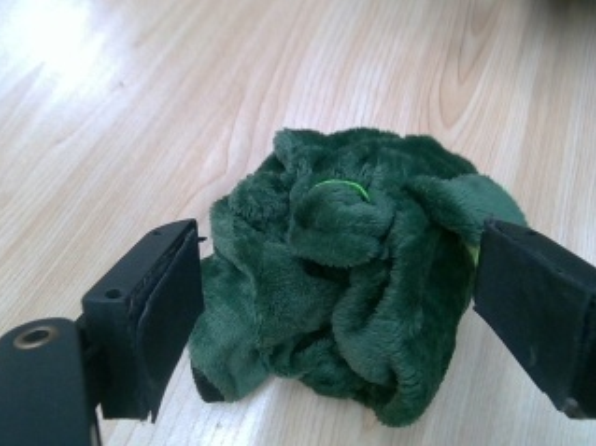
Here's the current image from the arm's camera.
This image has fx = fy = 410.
Query: Give me the depth of the point at <215, 75>. Roughly is fine.
Result: I'd say 28 centimeters.
Query: Estimate, in the real 3D scene, the distance from the point at <516, 58> to the point at <111, 413>. Roughly is fine.
Result: They're about 31 centimeters apart.
Query: i need the depth for the point at <408, 208>
Roughly is fine.
Result: It's roughly 14 centimeters from the lens.
Query: What depth does the camera see the point at <482, 196> at? Roughly is fine.
Result: Roughly 13 centimeters.
Query: How far into the scene is the point at <367, 236>, counting from the camera? Roughly is fine.
Result: 13 centimeters or so.
